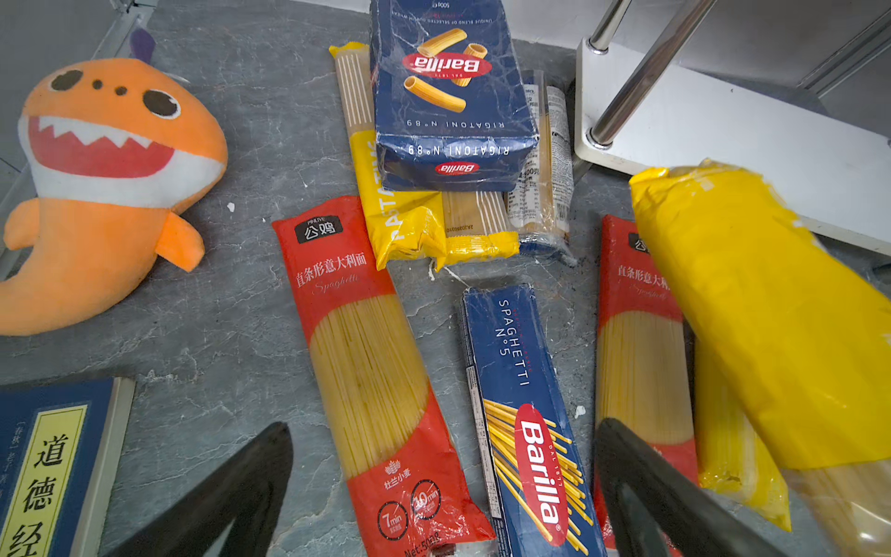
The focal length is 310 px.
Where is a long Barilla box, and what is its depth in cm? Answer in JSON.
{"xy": [536, 478], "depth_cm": 22.4}
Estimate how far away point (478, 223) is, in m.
0.31
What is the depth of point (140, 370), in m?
0.24
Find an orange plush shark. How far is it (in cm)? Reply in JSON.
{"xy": [122, 142], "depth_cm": 22.1}
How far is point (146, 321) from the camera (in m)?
0.26
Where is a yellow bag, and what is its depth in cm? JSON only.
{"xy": [738, 469], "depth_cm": 26.4}
